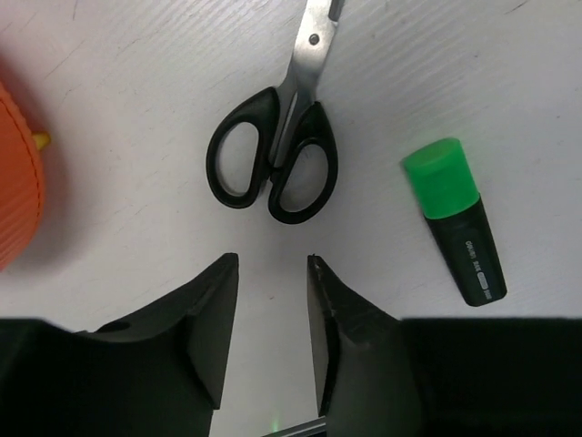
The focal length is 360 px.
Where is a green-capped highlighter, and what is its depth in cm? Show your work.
Location: (456, 218)
Edges: (433, 235), (485, 212)
Size in pixels = sqrt((485 - 433)^2 + (235 - 212)^2) = 57 px
Real size ≈ 2.7 cm
Distance from the camera = focal length * real size / size in pixels = 360 * 2.7 / 57 = 17.1 cm
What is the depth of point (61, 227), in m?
0.209
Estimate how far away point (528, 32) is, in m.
0.144
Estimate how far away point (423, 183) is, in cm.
16.7
